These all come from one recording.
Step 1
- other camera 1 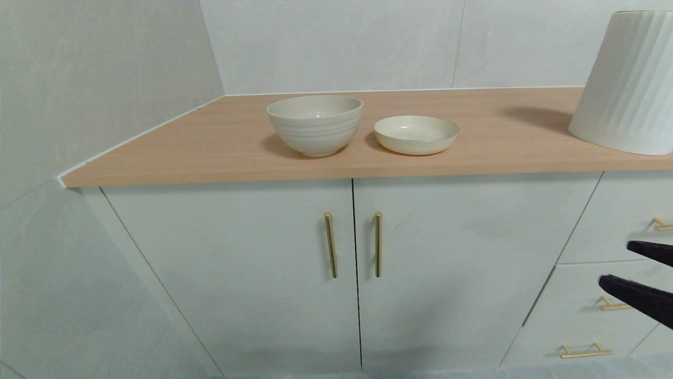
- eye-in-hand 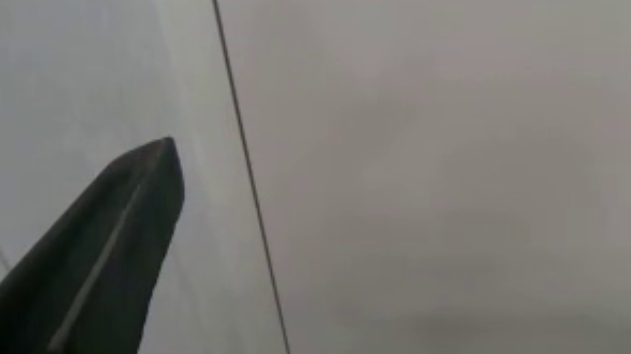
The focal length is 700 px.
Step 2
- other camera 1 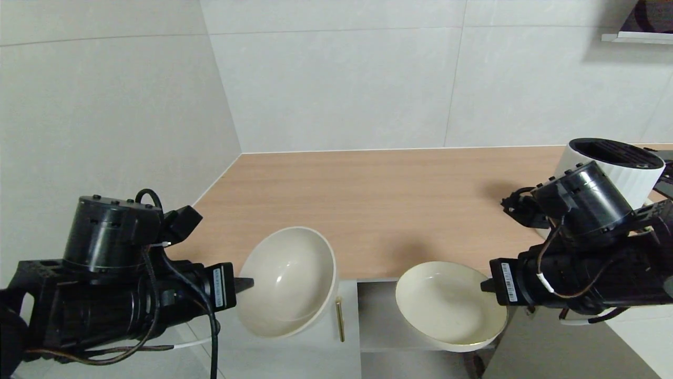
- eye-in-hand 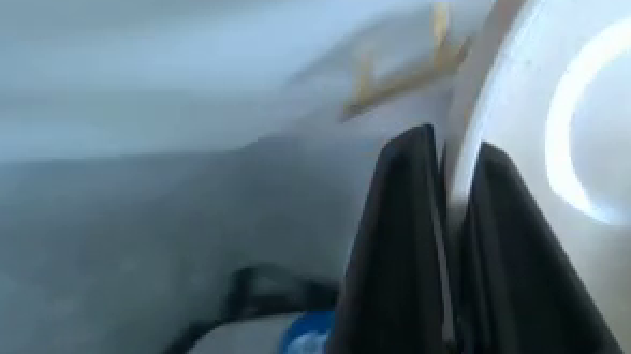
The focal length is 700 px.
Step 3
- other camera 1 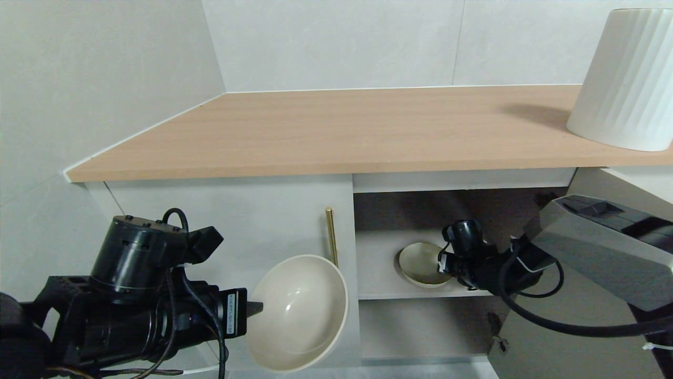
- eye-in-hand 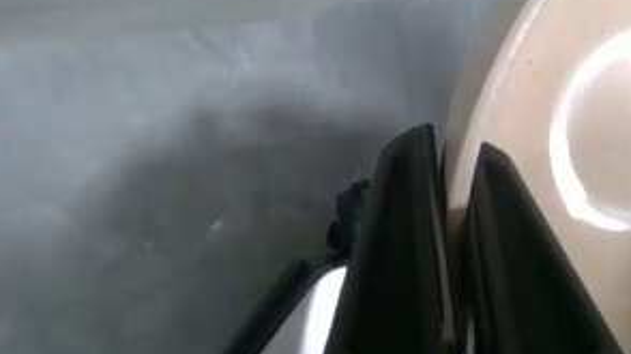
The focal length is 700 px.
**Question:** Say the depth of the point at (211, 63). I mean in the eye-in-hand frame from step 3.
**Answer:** 70.1 cm.

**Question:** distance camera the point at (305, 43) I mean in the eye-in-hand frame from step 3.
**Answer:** Depth: 72.7 cm.

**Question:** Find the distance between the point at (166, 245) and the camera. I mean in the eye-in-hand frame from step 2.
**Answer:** Depth: 90.0 cm.

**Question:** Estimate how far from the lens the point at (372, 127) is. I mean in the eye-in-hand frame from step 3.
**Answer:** Close to 75.9 cm.

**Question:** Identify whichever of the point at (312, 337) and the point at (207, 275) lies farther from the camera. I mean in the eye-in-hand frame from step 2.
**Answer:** The more distant is the point at (207, 275).

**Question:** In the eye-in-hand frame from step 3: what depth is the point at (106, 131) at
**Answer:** Maybe 67.4 cm.

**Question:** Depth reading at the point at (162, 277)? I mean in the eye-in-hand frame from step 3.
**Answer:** The point at (162, 277) sits about 70.3 cm away.

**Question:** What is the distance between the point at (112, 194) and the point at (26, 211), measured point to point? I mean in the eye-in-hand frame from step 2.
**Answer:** The distance is about 9.4 cm.

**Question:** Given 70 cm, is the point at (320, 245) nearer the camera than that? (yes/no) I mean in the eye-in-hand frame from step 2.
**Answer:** no

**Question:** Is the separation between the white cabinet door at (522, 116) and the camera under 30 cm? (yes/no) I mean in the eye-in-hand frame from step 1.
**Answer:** no

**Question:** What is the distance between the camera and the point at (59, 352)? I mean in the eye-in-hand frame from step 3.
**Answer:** Close to 68.0 cm.

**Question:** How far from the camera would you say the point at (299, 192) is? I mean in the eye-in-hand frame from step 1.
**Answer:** The point at (299, 192) sits about 57.5 cm away.

